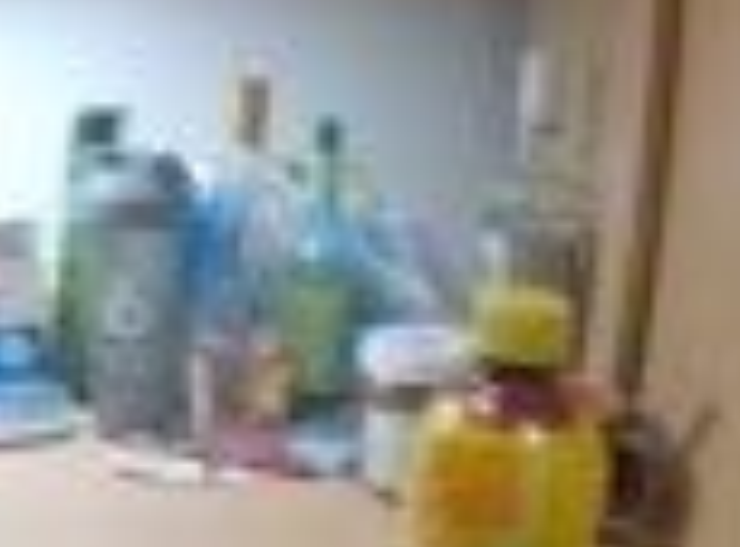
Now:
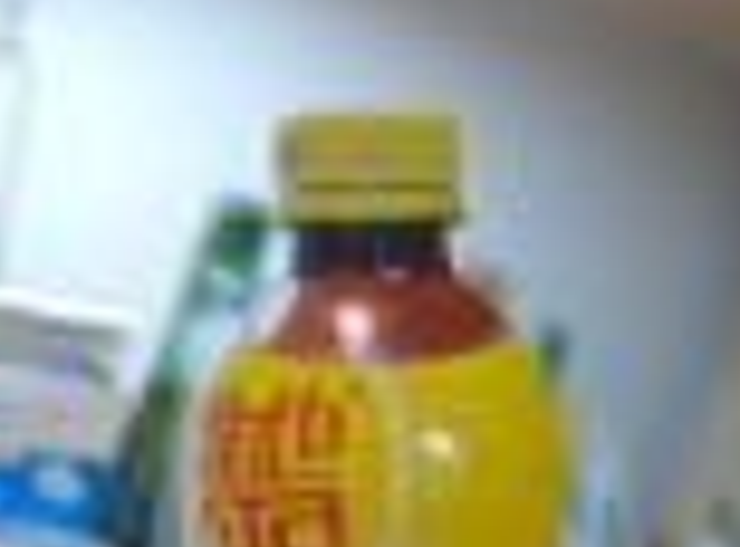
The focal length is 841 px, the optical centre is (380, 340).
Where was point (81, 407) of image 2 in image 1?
[15, 283]
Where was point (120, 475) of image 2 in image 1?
[58, 337]
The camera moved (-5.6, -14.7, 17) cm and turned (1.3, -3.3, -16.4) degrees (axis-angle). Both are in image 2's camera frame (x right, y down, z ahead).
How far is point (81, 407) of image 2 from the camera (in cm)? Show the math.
In image 1: (15, 283)
Lens distortion: too large to triangulate
Estimated depth: about 48.5 cm
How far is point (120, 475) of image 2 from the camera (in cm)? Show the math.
In image 1: (58, 337)
Lens distortion: too large to triangulate
Estimated depth: about 53.2 cm
